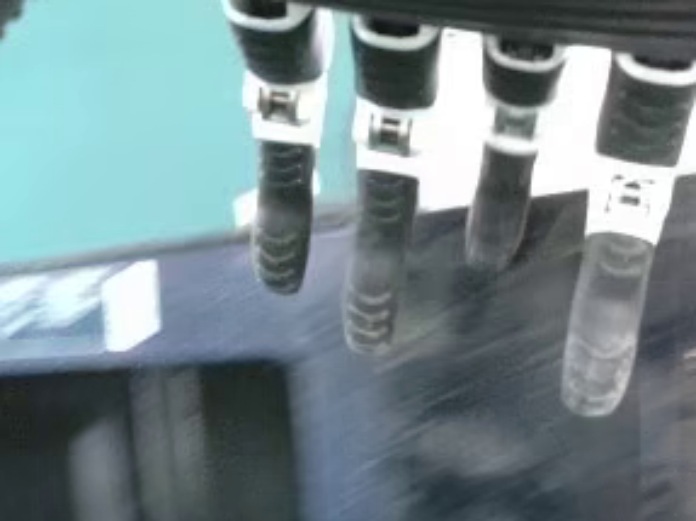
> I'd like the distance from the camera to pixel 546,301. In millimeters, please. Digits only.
183
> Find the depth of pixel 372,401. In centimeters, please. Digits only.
20.6
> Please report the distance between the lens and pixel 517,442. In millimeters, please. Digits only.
186
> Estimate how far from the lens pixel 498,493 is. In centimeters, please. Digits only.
18.8
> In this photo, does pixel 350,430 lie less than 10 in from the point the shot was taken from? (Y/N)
Y.
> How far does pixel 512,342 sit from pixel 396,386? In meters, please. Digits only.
0.031
